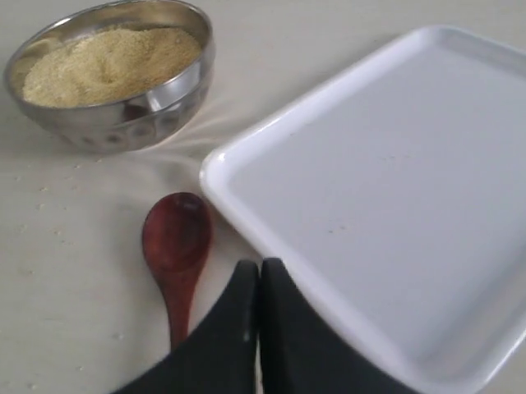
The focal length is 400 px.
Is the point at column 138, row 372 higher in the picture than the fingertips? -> No.
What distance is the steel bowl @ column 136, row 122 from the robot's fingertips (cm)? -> About 16.0 centimeters from the steel bowl @ column 136, row 122.
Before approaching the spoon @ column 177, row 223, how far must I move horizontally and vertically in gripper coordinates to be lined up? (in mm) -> Shift 46 millimeters left and 33 millimeters down.
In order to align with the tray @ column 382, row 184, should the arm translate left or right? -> I'd say right.
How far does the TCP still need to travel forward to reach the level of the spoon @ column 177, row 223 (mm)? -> About 110 millimeters along the axis.
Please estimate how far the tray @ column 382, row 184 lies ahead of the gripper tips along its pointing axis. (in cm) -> That'd be 13.7 centimeters.
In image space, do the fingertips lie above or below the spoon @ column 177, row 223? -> In the photo, the fingertips are below the spoon @ column 177, row 223.
